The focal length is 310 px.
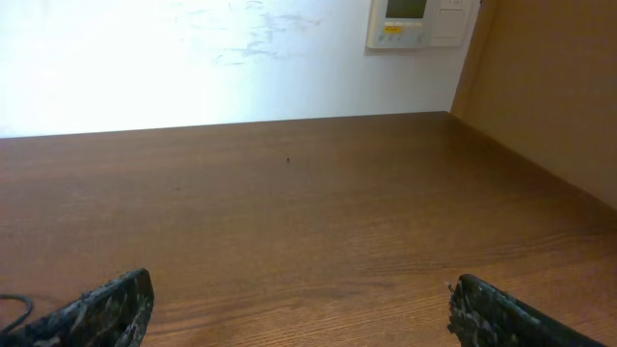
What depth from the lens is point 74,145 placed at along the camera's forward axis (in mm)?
512

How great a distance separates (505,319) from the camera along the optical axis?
0.233 ft

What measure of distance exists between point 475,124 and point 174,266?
0.656 metres

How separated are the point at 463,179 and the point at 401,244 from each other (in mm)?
196

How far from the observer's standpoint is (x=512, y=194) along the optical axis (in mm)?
453

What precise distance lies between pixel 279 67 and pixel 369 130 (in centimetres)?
21.2

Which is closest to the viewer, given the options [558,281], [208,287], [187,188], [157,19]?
[208,287]

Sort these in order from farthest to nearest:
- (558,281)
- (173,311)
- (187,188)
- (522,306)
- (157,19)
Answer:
1. (157,19)
2. (187,188)
3. (558,281)
4. (173,311)
5. (522,306)

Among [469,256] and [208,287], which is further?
[469,256]

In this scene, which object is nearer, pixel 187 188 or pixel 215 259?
pixel 215 259

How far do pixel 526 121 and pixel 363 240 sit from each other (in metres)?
0.425

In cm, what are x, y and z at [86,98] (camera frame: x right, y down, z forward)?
(-37.2, -12.5, 52.5)

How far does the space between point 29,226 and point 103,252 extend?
10.6 cm

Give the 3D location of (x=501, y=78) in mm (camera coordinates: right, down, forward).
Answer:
(386, -186, 611)

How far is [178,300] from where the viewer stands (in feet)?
0.918

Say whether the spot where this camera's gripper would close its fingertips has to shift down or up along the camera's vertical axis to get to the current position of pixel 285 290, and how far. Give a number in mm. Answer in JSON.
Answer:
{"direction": "down", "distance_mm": 76}

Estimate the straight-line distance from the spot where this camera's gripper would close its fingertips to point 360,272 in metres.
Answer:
0.239

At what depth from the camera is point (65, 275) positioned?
296 millimetres

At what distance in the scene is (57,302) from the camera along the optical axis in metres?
0.272

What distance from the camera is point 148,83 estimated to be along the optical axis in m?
0.538

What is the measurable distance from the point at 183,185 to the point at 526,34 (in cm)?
63.5

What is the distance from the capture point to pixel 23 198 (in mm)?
390

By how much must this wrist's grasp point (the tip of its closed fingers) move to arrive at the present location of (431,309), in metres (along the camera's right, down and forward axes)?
(0.115, 0.090, 0.189)

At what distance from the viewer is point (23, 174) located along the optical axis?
1.419ft

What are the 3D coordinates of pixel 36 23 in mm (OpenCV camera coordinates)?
(-395, -219, 455)

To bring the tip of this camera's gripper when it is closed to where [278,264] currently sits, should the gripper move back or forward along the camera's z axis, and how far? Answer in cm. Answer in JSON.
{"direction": "forward", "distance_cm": 22.7}

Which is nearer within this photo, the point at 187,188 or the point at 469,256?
the point at 469,256
